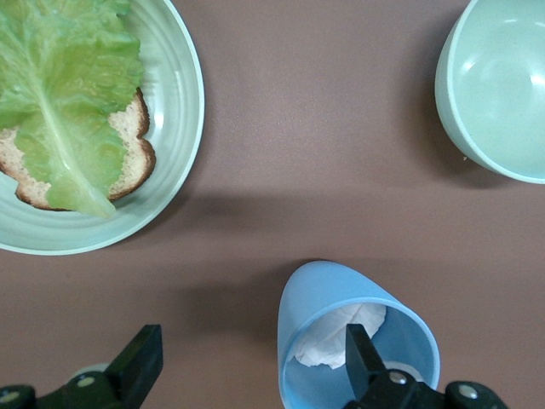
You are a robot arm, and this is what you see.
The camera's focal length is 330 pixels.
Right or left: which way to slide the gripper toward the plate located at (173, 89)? left
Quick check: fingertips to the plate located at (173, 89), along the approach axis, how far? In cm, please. 7.3 cm
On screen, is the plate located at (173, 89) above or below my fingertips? above
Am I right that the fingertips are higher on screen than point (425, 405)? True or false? true
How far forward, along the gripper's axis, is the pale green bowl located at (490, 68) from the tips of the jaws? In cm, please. 8.5 cm
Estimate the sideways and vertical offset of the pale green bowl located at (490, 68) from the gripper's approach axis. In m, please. 0.165 m right, then 0.156 m up
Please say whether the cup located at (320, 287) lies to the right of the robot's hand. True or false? true
